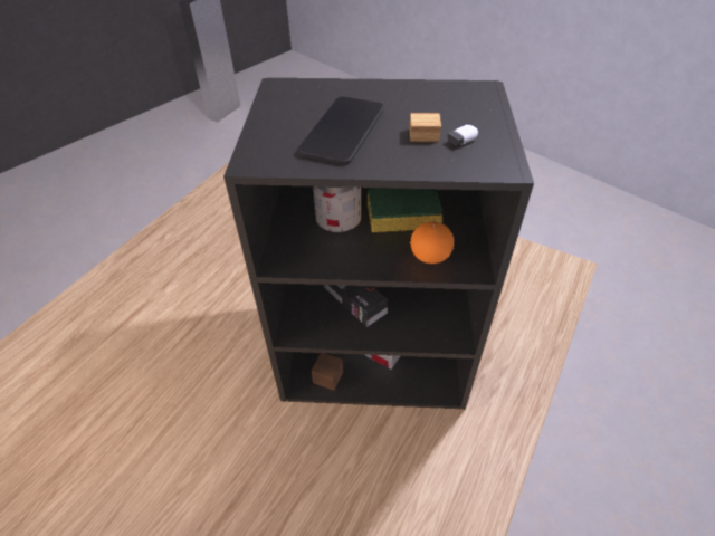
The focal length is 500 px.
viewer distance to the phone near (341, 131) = 67 cm
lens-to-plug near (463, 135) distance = 64 cm
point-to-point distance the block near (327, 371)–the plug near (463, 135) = 56 cm
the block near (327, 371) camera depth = 100 cm
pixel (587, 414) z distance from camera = 199 cm
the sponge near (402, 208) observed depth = 80 cm
